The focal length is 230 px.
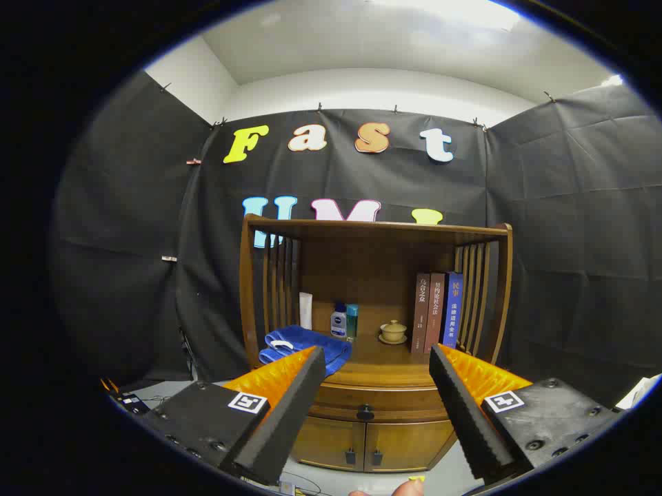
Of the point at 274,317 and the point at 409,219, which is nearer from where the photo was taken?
the point at 274,317

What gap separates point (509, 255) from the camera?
34.9 centimetres

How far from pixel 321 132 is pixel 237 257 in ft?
3.207

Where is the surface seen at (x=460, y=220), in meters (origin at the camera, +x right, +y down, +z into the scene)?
(0.678, -0.176, 1.055)

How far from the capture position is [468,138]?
3.714 ft

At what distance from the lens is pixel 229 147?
1.313 m

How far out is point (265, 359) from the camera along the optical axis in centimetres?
45.6

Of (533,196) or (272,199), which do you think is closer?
(533,196)

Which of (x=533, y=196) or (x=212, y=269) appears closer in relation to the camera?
(x=533, y=196)

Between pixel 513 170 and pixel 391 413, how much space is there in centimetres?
137.9

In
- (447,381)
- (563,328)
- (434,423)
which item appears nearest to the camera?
(447,381)

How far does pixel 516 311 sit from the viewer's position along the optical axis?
0.743 metres

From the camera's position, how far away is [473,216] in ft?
3.434

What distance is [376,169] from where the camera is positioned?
1.167m

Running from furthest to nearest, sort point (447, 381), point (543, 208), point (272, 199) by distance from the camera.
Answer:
point (272, 199) > point (543, 208) > point (447, 381)

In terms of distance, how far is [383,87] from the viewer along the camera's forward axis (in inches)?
51.17

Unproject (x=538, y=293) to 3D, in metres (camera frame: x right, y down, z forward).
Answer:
(0.873, 0.221, 0.646)

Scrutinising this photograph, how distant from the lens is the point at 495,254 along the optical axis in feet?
2.755

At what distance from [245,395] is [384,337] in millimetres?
649

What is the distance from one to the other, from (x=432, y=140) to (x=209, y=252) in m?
1.553

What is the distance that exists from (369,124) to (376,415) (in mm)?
1599

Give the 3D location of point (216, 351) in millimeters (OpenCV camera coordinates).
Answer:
(-779, 726, 1172)

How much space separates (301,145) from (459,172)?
968 mm
